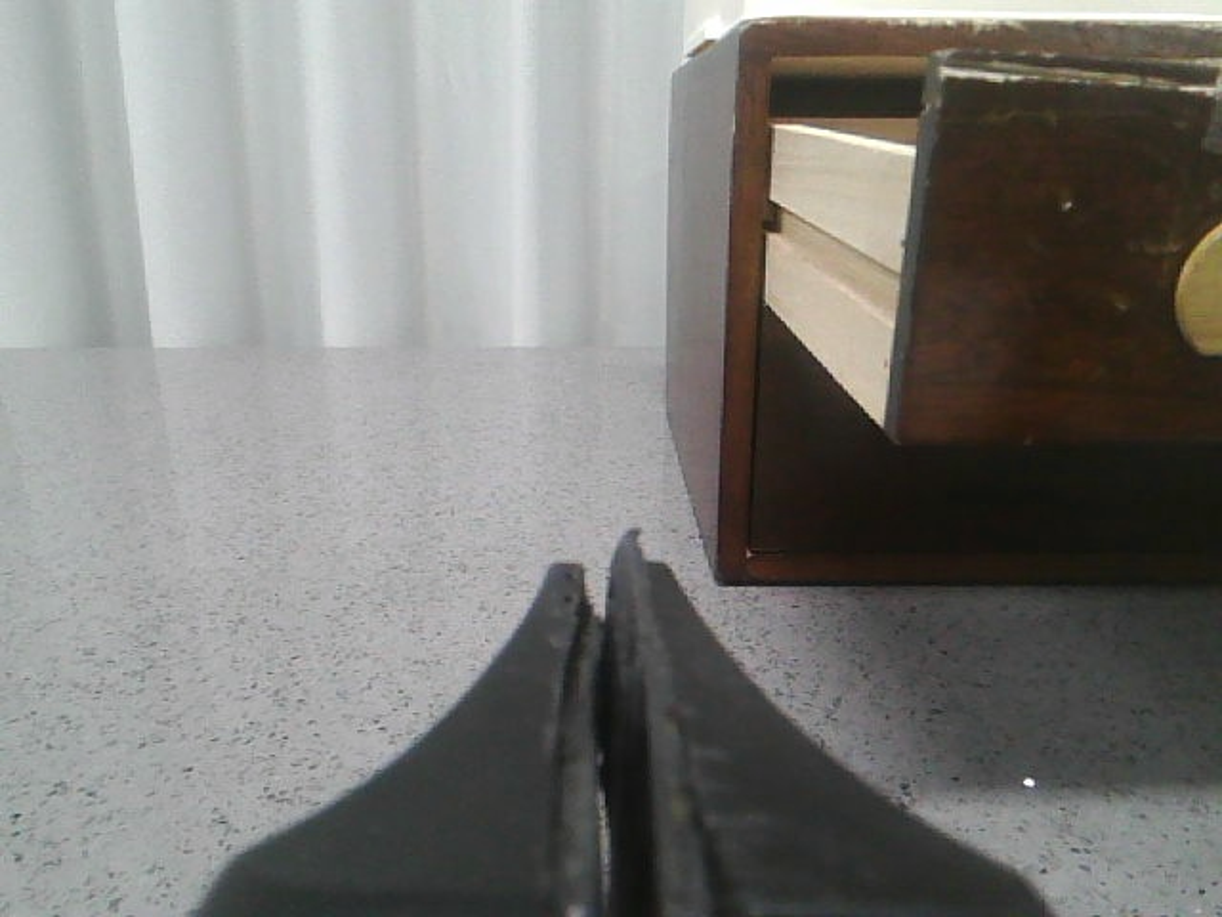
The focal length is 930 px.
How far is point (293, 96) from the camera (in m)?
0.719
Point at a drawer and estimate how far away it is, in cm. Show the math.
Pixel: (995, 262)
Opposite edges: (992, 52), (992, 444)
Size in pixels = 444 - 52 = 392 px
Physical size ≈ 7.9 cm
Depth = focal length · physical size / size in pixels = 930 · 7.9 / 392 = 18.7 cm
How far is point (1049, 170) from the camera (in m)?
0.185
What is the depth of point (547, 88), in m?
0.726
